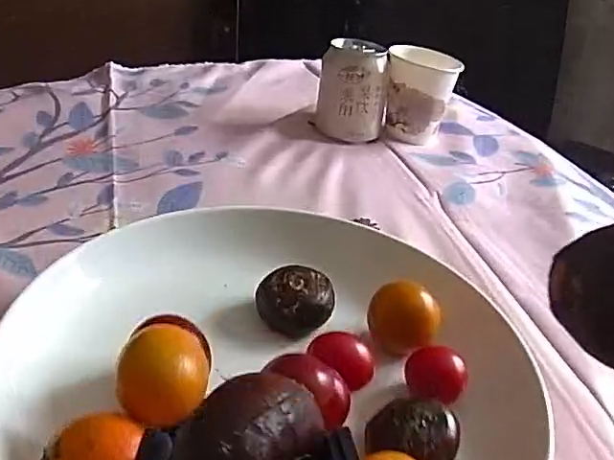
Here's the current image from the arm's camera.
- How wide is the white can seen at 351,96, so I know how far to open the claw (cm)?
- 6.1 cm.
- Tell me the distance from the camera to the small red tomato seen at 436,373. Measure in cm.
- 26.5 cm.
